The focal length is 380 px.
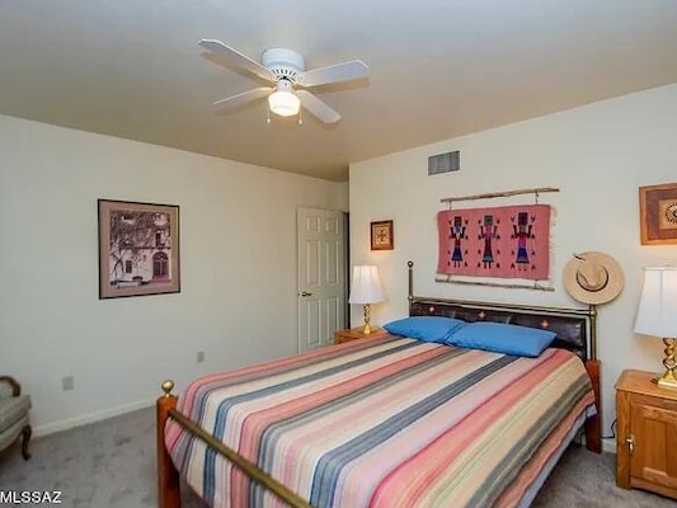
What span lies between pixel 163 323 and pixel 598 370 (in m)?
3.79

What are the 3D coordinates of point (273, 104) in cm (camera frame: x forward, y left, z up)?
(193, 33, 76)

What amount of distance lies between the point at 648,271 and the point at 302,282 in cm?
363

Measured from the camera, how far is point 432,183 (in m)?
3.73

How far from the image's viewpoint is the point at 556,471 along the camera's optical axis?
243 cm

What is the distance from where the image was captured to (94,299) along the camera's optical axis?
11.2 feet

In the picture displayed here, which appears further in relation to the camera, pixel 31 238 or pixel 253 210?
pixel 253 210

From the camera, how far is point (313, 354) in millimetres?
2667

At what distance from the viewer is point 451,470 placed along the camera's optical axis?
4.14ft

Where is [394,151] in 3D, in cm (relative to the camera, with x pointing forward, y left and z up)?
(398, -60, 109)

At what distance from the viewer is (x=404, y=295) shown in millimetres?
3972

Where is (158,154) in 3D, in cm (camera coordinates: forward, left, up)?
(377, 177, 99)

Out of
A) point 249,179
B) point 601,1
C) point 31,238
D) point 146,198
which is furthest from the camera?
point 249,179

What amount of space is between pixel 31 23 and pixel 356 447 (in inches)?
94.1

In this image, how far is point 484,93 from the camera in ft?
8.37

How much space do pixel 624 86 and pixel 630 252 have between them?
1.13m

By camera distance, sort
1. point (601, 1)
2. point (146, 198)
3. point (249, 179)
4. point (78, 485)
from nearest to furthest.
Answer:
1. point (601, 1)
2. point (78, 485)
3. point (146, 198)
4. point (249, 179)

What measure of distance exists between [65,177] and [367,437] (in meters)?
3.30

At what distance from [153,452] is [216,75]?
2675mm

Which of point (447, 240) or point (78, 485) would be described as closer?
point (78, 485)

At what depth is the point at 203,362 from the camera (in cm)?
411

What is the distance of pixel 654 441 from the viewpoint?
2.14m

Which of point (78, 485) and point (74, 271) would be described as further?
point (74, 271)
